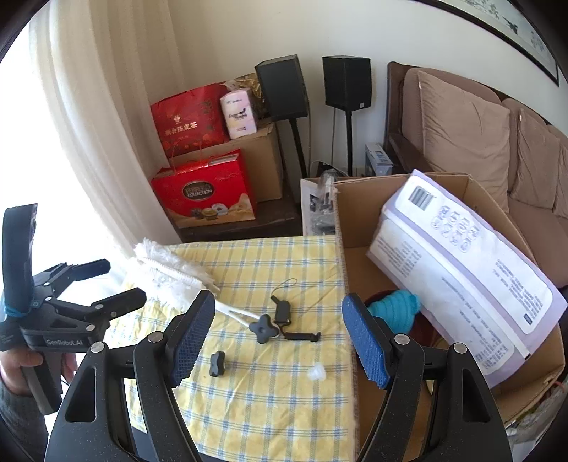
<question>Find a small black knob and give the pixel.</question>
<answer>(217, 363)</answer>
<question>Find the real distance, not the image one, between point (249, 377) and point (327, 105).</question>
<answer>Approximately 92.9 cm.</answer>
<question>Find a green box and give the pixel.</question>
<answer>Not found.</answer>
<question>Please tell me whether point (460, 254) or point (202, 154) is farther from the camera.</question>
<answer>Point (202, 154).</answer>
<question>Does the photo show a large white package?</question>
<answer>Yes.</answer>
